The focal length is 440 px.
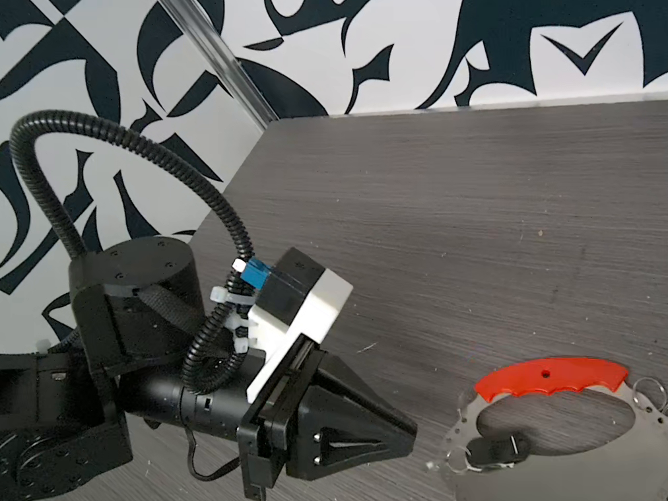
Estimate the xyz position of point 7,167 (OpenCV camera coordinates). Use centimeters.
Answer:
(-42.3, -10.0, 67.8)

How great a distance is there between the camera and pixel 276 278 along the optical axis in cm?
25.3

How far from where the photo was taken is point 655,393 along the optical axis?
28.2 centimetres

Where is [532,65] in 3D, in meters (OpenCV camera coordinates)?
(0.245, -0.212, 0.524)

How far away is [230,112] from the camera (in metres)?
0.889

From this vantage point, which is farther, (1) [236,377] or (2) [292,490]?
(2) [292,490]

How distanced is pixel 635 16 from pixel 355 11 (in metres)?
0.349

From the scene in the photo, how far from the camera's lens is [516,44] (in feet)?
1.698

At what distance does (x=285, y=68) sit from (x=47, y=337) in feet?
1.752

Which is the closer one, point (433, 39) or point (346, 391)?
point (346, 391)

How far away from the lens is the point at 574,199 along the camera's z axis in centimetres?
41.2

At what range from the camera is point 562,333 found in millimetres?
346

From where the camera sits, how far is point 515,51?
1.716 ft

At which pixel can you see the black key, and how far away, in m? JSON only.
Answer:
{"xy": [498, 449], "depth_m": 0.323}

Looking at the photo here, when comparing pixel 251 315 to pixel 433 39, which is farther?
pixel 433 39

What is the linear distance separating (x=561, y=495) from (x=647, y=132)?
0.341 metres

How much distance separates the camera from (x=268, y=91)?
873 mm

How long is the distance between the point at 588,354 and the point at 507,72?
1.215 feet
